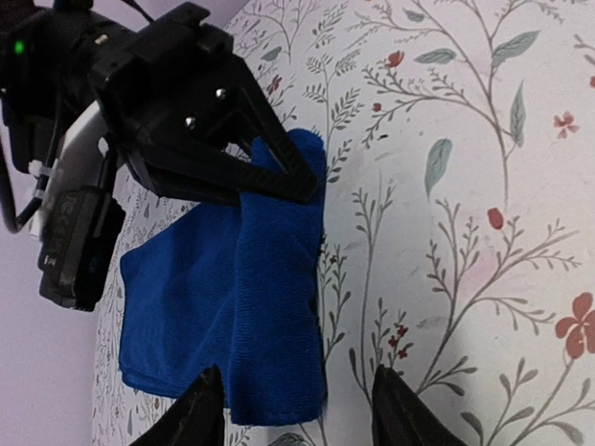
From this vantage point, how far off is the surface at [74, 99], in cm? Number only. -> 14.5
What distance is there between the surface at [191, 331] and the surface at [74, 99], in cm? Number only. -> 16.4
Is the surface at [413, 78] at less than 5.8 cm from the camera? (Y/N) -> N
